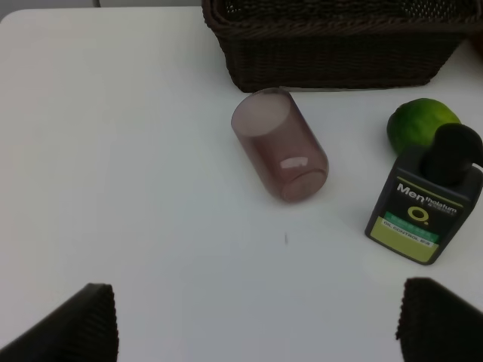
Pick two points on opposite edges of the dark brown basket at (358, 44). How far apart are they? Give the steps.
Physical size ≈ 24.5 cm
Edge pixels: (220, 46), (457, 46)
Size in pixels = 457 − 220 = 237 px
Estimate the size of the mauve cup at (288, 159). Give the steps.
Physical size ≈ 11.2 cm
Edge pixels: (250, 95), (310, 195)
Size in pixels = √((310 − 250)² + (195 − 95)²) = 117 px
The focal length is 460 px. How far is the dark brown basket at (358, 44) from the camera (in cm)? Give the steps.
Depth = focal length × physical size / size in pixels = 460 × 24.5 / 237 = 47.6 cm
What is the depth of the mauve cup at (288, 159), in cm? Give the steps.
Depth = focal length × physical size / size in pixels = 460 × 11.2 / 117 = 44.0 cm
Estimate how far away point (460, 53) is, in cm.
57.8
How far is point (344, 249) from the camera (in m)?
0.415
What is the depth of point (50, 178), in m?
0.455
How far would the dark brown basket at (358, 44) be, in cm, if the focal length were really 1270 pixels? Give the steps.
Depth = focal length × physical size / size in pixels = 1270 × 24.5 / 237 = 131.3 cm
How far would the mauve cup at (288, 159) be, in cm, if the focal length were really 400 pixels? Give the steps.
Depth = focal length × physical size / size in pixels = 400 × 11.2 / 117 = 38.3 cm
